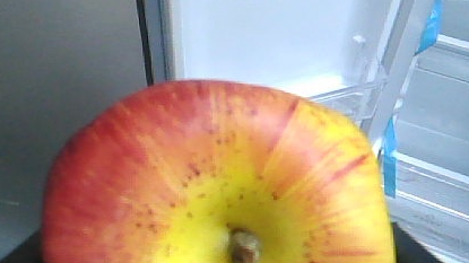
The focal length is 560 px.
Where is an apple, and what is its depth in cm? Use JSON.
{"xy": [219, 244], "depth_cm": 9.9}
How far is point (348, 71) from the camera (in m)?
0.84
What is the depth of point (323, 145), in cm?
10.0
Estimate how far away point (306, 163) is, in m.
0.10
